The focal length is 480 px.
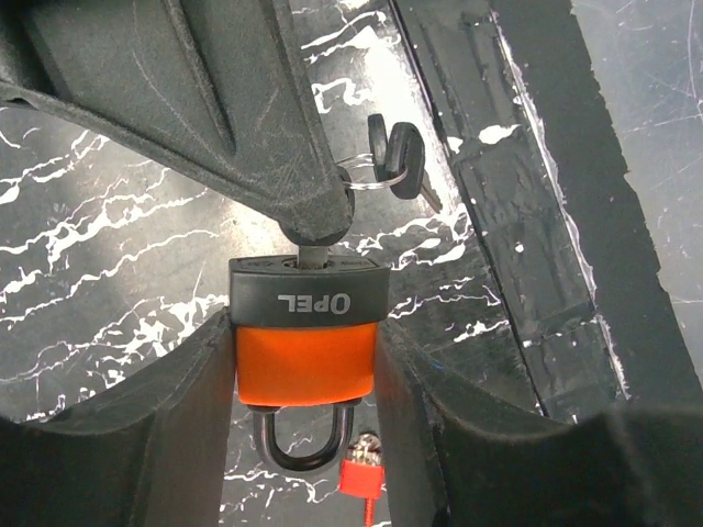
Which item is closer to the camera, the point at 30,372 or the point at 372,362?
the point at 372,362

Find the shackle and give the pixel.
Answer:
(300, 445)

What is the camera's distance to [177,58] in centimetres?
10.7

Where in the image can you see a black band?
(309,294)

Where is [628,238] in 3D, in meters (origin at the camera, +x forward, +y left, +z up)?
(0.384, -0.214, 0.019)

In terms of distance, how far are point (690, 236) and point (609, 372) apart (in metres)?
0.12

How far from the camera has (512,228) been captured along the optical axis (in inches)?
15.08

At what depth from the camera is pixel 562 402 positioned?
398 millimetres

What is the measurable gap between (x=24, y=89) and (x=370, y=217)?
296 millimetres

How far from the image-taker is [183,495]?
0.08 meters

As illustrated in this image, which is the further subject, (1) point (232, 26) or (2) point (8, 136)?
(2) point (8, 136)

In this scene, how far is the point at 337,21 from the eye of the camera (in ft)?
1.18

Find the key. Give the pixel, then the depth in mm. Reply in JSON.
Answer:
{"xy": [314, 256], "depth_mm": 136}

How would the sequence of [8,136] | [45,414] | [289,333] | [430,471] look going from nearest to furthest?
1. [430,471]
2. [289,333]
3. [8,136]
4. [45,414]

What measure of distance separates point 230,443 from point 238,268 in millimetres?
313

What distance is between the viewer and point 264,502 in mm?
399

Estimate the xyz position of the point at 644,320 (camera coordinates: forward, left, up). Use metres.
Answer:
(0.391, -0.230, -0.045)

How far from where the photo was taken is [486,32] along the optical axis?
0.36 meters

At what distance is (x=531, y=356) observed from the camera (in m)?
0.39

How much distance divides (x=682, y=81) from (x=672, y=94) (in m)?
0.01
